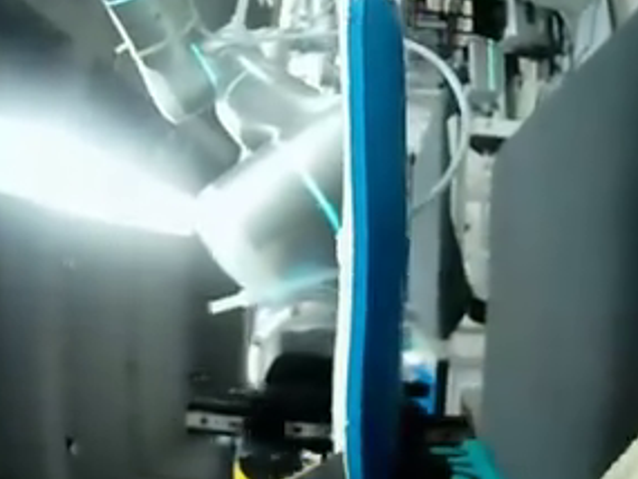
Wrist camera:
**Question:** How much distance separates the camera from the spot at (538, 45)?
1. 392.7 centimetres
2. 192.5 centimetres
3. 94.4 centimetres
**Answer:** 2. 192.5 centimetres

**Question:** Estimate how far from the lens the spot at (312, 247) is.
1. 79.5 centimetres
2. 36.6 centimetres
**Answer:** 2. 36.6 centimetres

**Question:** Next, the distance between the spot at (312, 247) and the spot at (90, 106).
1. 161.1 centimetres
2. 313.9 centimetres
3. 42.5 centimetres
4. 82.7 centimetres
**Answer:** 2. 313.9 centimetres

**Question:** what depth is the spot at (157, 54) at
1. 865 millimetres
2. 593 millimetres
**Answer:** 2. 593 millimetres

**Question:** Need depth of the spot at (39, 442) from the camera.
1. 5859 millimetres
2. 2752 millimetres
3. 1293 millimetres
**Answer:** 2. 2752 millimetres

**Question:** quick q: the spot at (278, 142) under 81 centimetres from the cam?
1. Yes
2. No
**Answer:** 1. Yes

